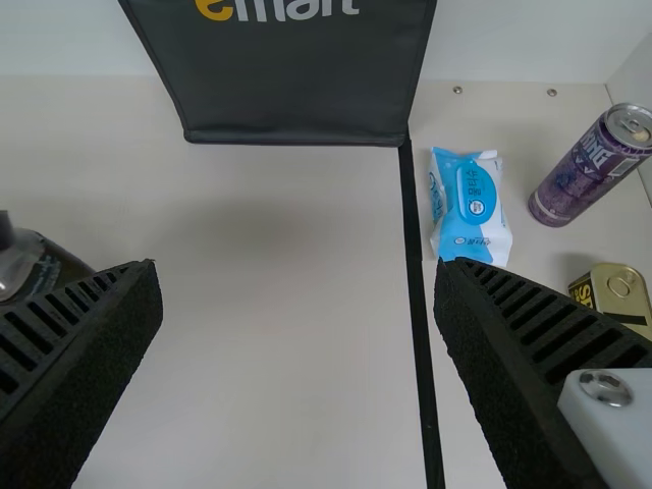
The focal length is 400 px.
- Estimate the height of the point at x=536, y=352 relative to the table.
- 14.1in
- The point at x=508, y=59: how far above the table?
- 1.3in
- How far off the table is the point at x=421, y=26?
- 6.8in
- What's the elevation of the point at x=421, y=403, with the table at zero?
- 0.0in
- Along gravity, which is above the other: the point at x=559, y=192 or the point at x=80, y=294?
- The point at x=80, y=294
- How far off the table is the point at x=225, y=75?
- 4.5in
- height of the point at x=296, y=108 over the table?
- 2.4in
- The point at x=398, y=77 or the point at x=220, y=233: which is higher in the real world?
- The point at x=398, y=77
